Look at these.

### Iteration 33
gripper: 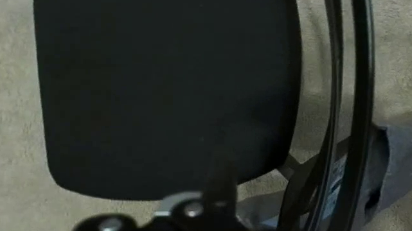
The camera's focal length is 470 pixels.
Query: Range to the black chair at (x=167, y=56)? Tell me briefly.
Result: Its depth is about 75.0 centimeters.
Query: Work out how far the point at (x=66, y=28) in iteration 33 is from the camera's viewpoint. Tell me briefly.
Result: Depth: 81.6 centimeters.

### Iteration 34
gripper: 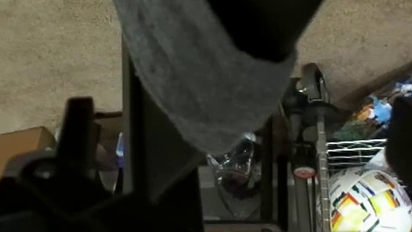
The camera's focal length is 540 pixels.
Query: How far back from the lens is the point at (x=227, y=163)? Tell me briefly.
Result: 156.0 centimeters from the camera.
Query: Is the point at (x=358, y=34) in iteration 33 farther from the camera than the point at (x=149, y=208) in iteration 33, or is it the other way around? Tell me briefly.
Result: The point at (x=149, y=208) in iteration 33.

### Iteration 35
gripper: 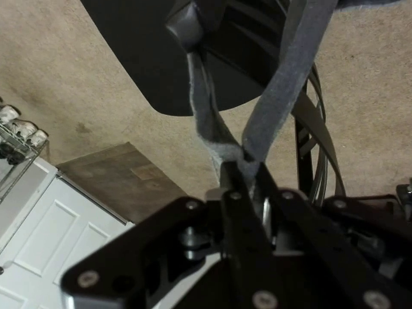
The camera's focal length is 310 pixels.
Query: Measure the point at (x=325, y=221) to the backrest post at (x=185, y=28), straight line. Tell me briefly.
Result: Close to 14.0 centimeters.
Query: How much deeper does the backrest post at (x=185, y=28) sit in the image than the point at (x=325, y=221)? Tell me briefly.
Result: I'd say 8.5 centimeters.
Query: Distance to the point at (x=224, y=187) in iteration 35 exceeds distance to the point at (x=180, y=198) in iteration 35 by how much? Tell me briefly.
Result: Something like 3.0 centimeters.
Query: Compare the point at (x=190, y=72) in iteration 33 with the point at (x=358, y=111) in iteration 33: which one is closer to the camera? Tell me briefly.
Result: That's the point at (x=358, y=111) in iteration 33.
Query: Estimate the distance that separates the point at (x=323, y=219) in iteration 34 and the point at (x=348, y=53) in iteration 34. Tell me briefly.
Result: 40.7 centimeters or so.
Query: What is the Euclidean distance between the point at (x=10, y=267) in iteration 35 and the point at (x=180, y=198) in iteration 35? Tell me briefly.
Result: About 291.2 centimeters, straight-line.
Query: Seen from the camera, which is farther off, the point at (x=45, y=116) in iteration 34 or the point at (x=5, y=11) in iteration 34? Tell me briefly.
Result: That would be the point at (x=45, y=116) in iteration 34.
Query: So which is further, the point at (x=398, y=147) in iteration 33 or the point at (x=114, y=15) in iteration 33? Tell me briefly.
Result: The point at (x=114, y=15) in iteration 33 is farther.
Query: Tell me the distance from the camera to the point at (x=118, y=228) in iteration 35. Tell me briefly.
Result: Maybe 328.5 centimeters.
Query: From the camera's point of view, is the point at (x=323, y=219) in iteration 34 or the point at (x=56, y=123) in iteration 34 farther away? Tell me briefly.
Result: That's the point at (x=56, y=123) in iteration 34.
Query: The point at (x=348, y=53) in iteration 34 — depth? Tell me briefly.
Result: The depth is 138.8 centimeters.
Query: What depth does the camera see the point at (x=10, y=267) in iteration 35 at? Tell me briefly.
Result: The depth is 242.5 centimeters.
